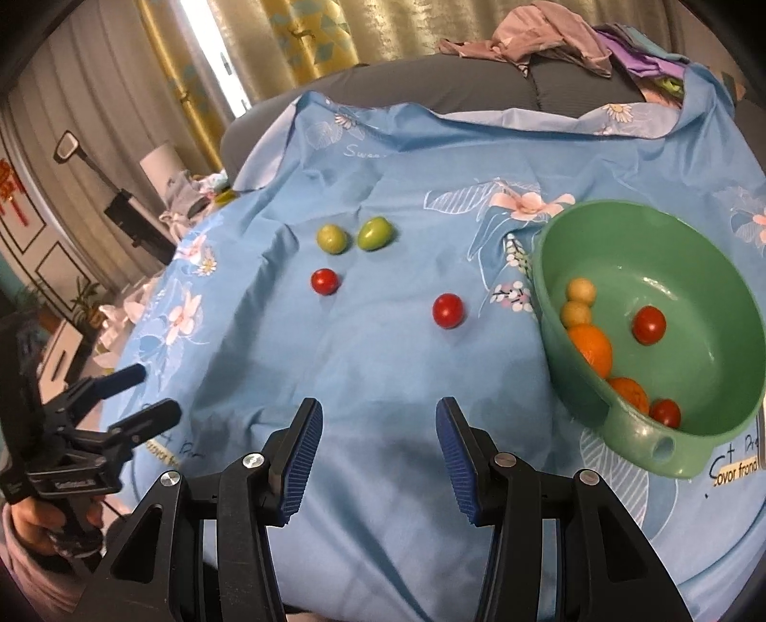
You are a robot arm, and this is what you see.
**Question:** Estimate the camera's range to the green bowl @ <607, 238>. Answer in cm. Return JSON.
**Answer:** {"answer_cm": 19.2}

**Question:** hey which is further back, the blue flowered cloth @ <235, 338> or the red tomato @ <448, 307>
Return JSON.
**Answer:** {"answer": "blue flowered cloth"}

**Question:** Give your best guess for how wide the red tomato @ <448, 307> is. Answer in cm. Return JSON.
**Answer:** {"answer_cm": 2.5}

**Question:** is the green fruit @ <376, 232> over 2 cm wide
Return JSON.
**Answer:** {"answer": true}

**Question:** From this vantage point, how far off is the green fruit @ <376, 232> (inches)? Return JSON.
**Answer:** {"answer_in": 12.5}

